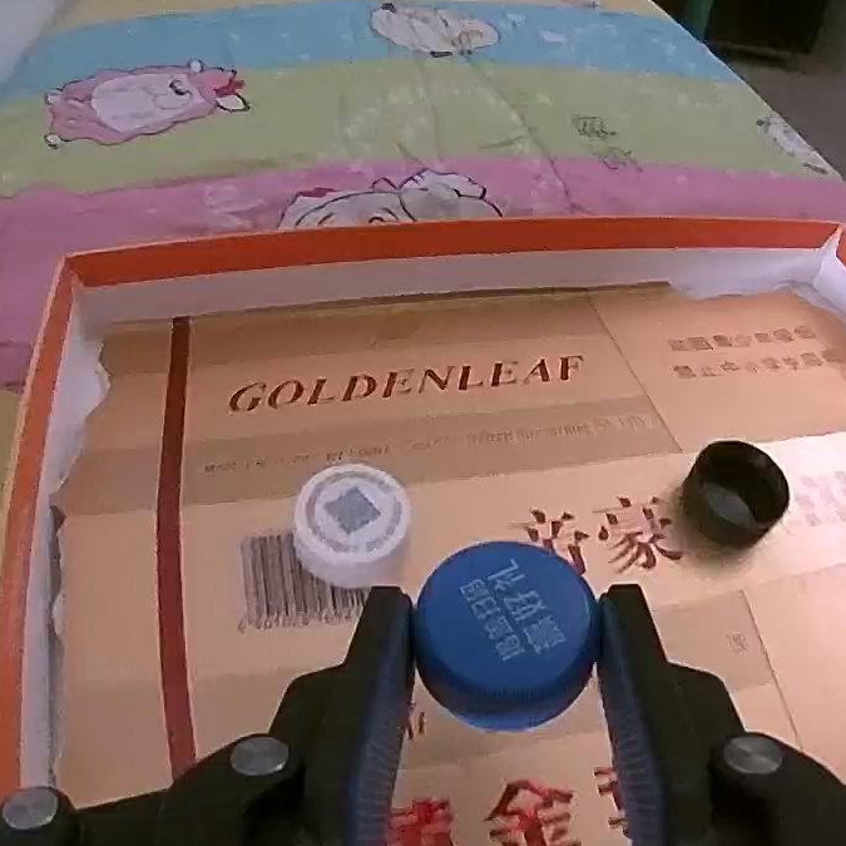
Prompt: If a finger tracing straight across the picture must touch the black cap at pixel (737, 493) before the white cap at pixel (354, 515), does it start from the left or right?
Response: right

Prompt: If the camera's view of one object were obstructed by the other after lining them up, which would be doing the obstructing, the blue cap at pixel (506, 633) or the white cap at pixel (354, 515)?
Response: the blue cap

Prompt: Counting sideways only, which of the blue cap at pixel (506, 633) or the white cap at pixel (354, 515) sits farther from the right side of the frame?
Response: the white cap

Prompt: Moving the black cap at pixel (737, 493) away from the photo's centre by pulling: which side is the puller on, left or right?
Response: right

